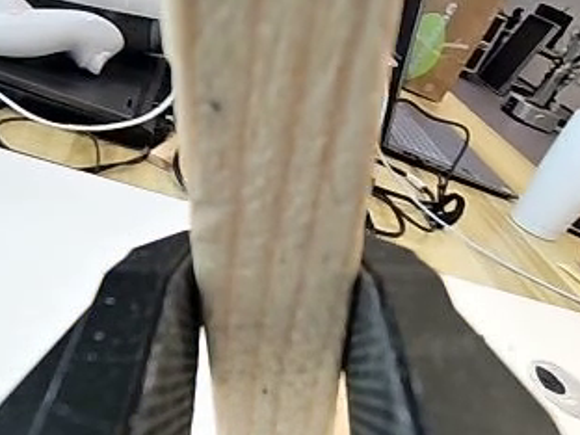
Query: Is the gap between the camera and the surface at [235, 121] smaller than 0.1 m?
Result: Yes
Query: the surface at [77, 125] or the surface at [579, 235] nearer to camera
Reply in plain English.
Result: The surface at [77, 125] is closest.
Query: How far away from the viewer does the surface at [300, 82] sit? Reply in plain English.
Result: That's 0.061 m.
Query: What's the distance from my viewpoint to the surface at [445, 227]? Reply in plain English.
Result: Around 0.666 m.
Query: Based on this photo, what's the distance between the surface at [77, 125] and the surface at [119, 190]? Reply in plain English.
Result: I get 0.098 m.
